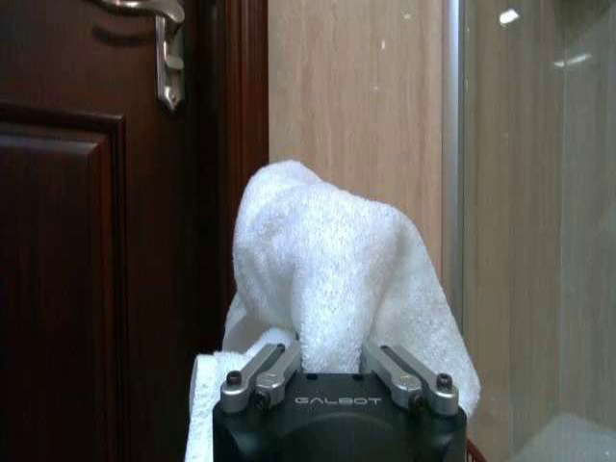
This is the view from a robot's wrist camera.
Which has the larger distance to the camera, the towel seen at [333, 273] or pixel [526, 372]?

pixel [526, 372]

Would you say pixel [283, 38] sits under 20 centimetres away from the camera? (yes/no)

no

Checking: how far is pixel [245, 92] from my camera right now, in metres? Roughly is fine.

0.48 metres

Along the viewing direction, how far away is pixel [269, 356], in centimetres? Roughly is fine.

16 centimetres

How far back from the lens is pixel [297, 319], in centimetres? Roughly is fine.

19 centimetres

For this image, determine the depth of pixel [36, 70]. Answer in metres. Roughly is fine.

0.43 metres

